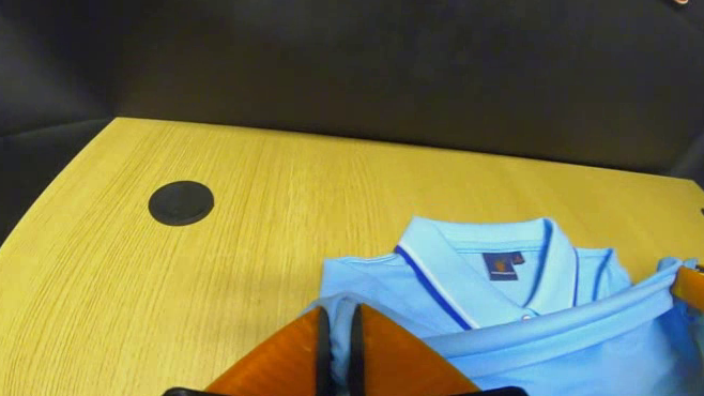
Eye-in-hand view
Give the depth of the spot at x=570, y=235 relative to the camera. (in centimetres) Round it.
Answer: 28 centimetres
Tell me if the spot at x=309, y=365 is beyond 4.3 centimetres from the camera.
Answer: yes
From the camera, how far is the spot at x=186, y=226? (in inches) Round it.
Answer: 9 inches
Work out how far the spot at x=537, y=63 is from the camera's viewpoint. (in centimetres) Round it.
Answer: 29 centimetres
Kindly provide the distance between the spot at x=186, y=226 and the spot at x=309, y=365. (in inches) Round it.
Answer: 7 inches
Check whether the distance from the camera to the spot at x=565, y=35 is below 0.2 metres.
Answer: no
